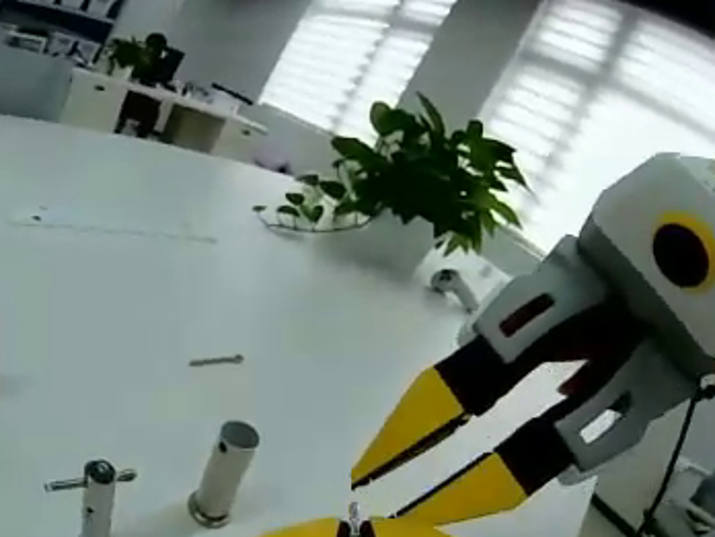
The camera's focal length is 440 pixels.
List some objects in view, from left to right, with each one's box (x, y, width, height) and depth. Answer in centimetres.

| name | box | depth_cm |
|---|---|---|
| white ruler | [10, 206, 208, 39] | 39.7 |
| white desk | [60, 68, 207, 95] | 211.5 |
| green potted plant | [103, 37, 43, 37] | 241.4 |
| metal cylinder | [187, 422, 72, 107] | 21.0 |
| green potted plant | [255, 95, 271, 177] | 79.0 |

